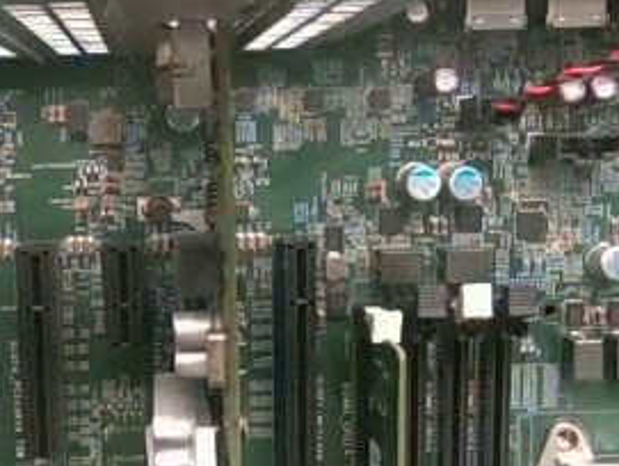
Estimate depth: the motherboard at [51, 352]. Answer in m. 0.21
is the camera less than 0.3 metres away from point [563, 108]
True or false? True
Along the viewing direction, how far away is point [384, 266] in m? 0.22
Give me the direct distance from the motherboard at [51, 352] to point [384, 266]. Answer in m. 0.08
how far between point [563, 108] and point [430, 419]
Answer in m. 0.08
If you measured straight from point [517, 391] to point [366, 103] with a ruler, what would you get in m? 0.08
